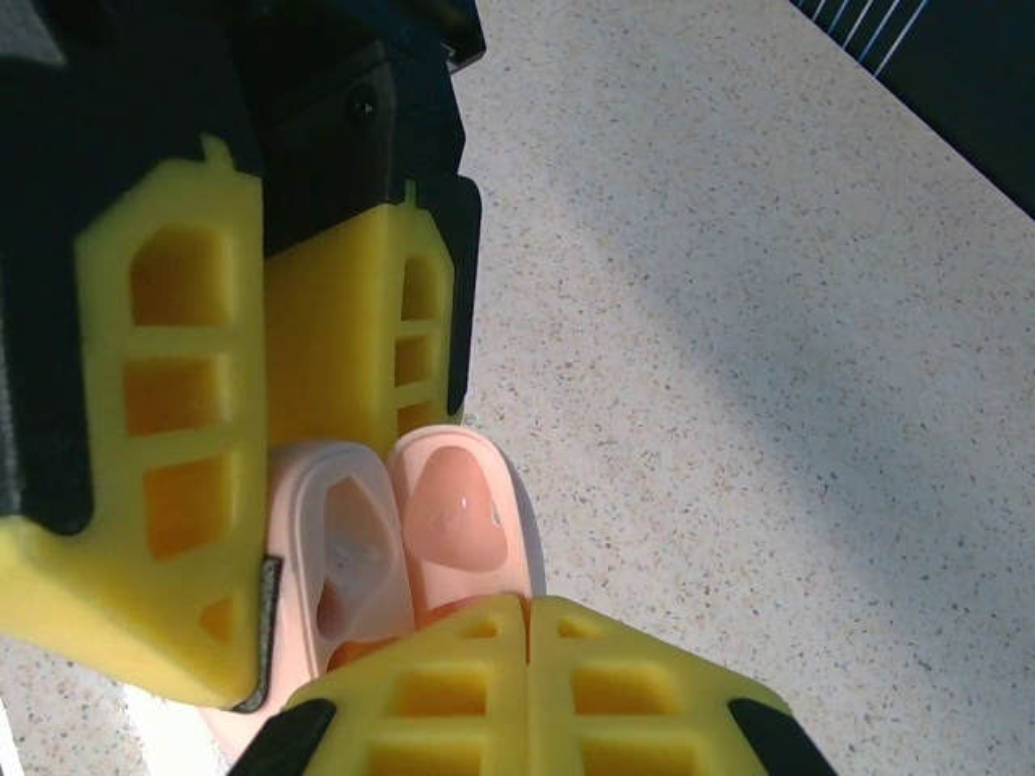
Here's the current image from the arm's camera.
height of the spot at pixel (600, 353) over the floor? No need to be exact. About 0 cm.
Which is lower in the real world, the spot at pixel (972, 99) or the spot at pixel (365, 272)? The spot at pixel (972, 99).
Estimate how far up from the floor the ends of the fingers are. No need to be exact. About 26 cm.
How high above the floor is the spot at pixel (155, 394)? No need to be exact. About 30 cm.
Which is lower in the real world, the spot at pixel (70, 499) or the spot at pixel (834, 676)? The spot at pixel (834, 676).
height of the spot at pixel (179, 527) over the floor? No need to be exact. About 29 cm.
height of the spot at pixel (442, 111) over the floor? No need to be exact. About 29 cm.
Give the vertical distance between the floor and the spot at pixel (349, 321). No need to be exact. About 28 cm.
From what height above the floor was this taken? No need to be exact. About 36 cm.
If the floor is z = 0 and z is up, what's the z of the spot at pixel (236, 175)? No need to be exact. About 31 cm.
